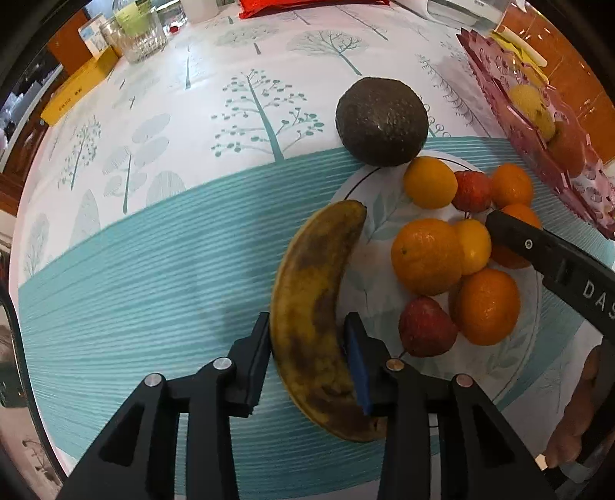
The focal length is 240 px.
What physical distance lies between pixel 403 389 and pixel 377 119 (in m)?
0.117

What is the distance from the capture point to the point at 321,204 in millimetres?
141

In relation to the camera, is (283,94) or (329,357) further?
(283,94)

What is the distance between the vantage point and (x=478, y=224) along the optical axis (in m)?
0.112

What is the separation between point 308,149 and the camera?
0.150m

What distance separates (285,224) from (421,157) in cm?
9.4

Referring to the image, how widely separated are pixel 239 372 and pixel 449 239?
0.360ft

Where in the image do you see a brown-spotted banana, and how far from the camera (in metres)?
[315,269], 0.103 metres

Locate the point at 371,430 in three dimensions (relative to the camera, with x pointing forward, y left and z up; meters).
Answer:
(0.091, -0.032, -0.083)

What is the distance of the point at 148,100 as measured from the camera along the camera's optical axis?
0.171 m

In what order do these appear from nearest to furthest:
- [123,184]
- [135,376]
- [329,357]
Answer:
[329,357], [135,376], [123,184]

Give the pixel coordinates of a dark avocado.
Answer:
(380, 121)

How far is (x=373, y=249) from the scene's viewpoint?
135mm

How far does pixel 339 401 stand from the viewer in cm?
9.2

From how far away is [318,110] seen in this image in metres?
0.158

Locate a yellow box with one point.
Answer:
[77,90]

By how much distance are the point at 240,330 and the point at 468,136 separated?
243mm

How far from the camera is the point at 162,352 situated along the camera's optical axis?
0.123m

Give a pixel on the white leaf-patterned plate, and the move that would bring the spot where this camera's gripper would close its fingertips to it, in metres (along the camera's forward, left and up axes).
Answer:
(379, 215), offset (0.009, -0.046, 0.063)

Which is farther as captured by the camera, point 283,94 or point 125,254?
point 283,94

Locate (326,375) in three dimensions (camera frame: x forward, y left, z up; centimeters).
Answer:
(9.4, -0.9, -5.0)
